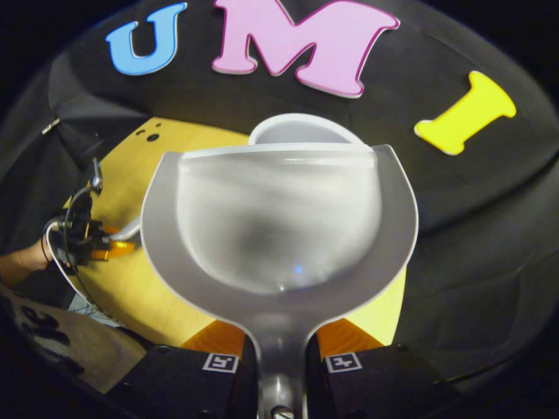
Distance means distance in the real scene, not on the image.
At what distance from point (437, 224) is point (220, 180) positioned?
81.9cm

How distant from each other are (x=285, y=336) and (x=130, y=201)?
24.19 inches

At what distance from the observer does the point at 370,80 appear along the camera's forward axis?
1.008ft

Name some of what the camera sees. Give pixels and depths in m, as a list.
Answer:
- desktop [138,287]: 0.363 m
- translucent grey dustpan [277,216]: 0.163 m

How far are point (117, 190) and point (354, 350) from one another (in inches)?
28.47

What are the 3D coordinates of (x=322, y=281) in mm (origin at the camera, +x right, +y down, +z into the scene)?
(33, 62, 142)

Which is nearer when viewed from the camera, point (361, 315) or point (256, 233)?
point (256, 233)

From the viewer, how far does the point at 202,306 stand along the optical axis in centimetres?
10.2

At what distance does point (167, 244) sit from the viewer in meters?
0.134

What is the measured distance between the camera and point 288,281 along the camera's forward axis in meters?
0.145

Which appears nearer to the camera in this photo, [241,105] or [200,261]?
[200,261]

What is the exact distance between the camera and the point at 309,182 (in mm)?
168

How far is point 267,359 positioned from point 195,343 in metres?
0.039

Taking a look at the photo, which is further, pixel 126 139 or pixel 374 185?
pixel 126 139

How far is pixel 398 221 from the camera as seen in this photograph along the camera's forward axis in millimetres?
132

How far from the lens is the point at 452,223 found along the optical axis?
1.881ft

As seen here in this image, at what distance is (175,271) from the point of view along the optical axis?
0.119 m

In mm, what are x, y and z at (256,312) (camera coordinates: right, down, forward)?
(-15, 75, 114)
